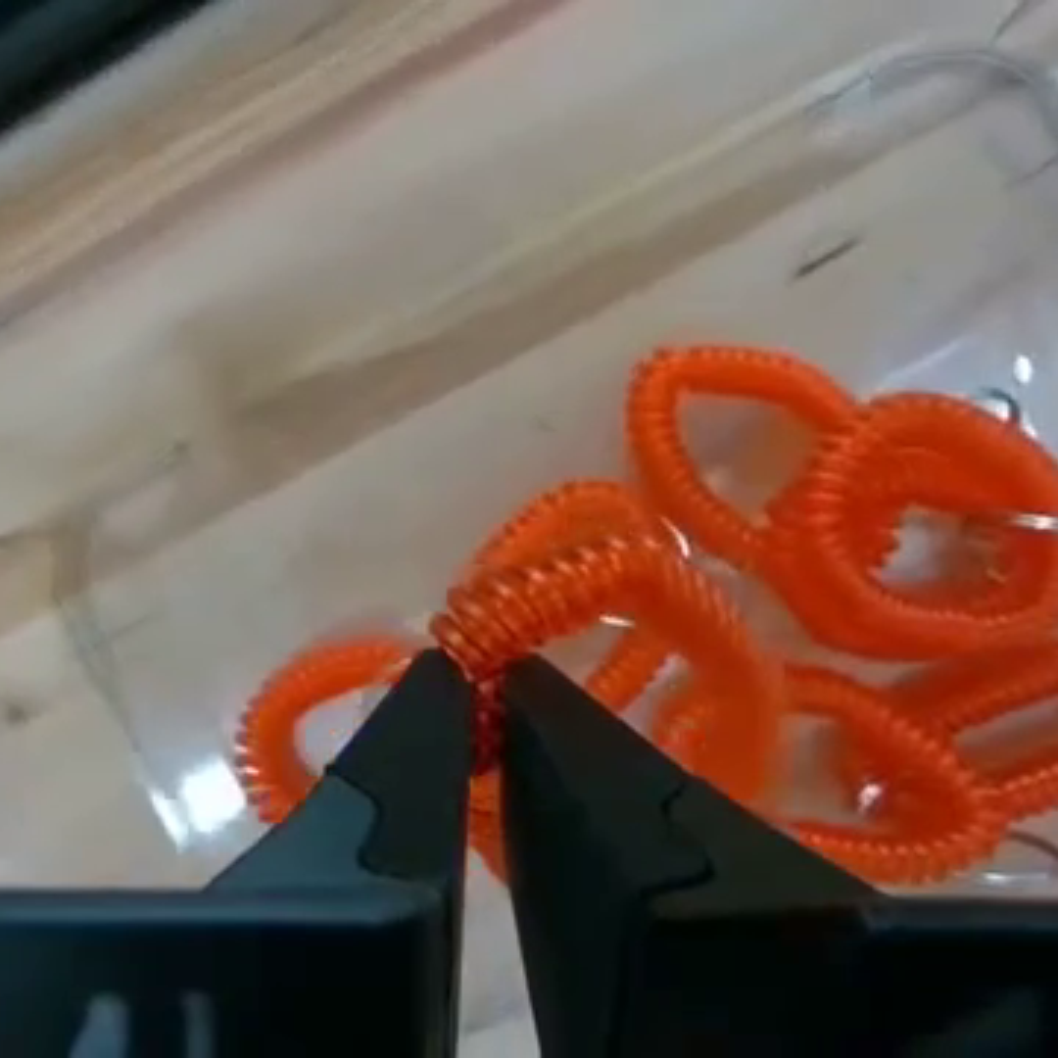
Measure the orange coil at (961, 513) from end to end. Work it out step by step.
True size ≈ 4.7 cm
Endpoints: (843, 649), (1027, 439)
Size in pixels = √((1027 − 843)² + (649 − 439)²) = 279 px
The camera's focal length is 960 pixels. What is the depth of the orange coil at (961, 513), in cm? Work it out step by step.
Depth = focal length × true size / size in pixels = 960 × 4.7 / 279 = 16.2 cm
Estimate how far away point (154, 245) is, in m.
0.199
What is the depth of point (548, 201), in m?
0.187
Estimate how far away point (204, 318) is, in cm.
19.9
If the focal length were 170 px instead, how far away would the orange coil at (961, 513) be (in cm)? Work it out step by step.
Depth = focal length × true size / size in pixels = 170 × 4.7 / 279 = 2.9 cm
